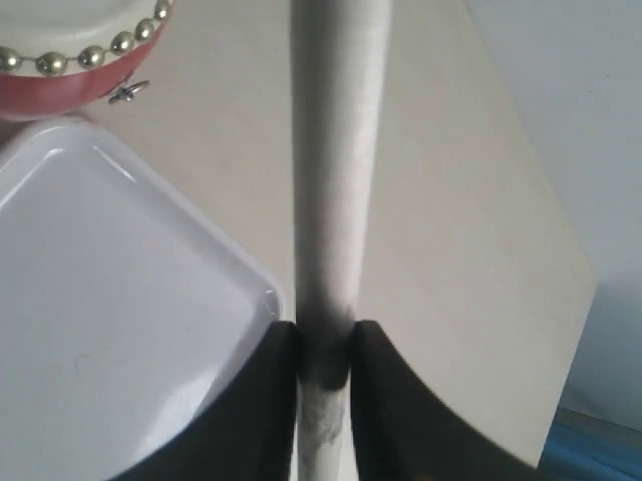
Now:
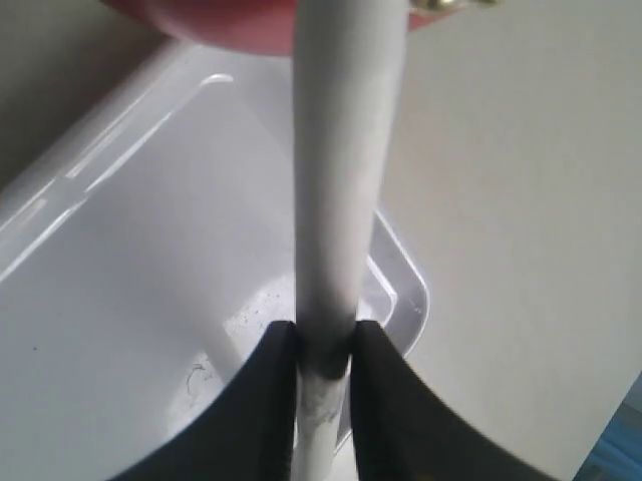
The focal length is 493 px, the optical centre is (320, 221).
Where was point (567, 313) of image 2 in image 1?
[442, 314]
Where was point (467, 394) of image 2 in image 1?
hidden
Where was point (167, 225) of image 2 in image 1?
[33, 249]
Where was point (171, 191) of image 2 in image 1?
[33, 226]
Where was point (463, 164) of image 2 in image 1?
[285, 195]
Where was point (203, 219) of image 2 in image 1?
[61, 244]
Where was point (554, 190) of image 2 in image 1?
[384, 210]
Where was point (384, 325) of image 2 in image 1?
[243, 323]
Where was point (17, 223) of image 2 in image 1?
out of view
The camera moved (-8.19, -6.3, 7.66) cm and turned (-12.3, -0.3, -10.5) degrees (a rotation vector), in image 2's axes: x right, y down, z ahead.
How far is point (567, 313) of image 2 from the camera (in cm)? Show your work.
In image 1: (442, 314)
Lens distortion: small
Without the rotation = (442, 314) rotated by (12.3, 0.3, 10.5) degrees = (433, 228)
Parallax in x = 433 - 567 = -134 px
Pixels from centre = 433 - 320 = 113 px
Depth = (focal length · move right - pixels from centre · move ahead) / parallax = (493 · (-8.19) - 113 · 7.66) / (-134) = (-4037.67 - 865.58) / (-134) = -4903.25 / (-134) = 36.6 cm
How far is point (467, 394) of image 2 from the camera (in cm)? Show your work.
In image 1: hidden, so can't triangulate
Depth ≈ 31.3 cm
